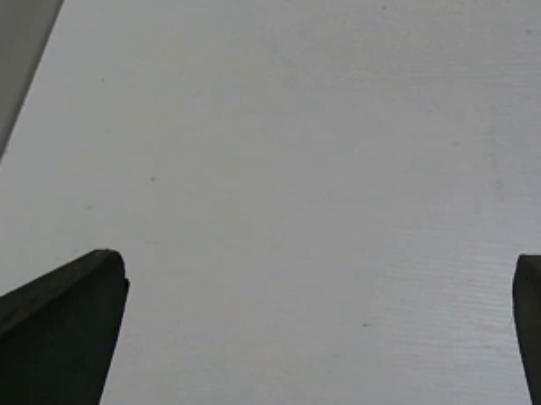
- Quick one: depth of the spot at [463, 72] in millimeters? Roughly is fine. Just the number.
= 444
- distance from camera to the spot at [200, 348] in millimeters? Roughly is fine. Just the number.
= 430
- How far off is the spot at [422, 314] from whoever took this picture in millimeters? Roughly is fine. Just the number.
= 390
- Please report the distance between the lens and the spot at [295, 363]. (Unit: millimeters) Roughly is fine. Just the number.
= 406
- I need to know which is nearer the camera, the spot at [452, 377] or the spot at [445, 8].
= spot at [452, 377]
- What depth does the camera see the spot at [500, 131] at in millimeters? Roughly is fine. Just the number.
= 418
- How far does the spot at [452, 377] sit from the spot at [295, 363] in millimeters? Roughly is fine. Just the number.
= 90
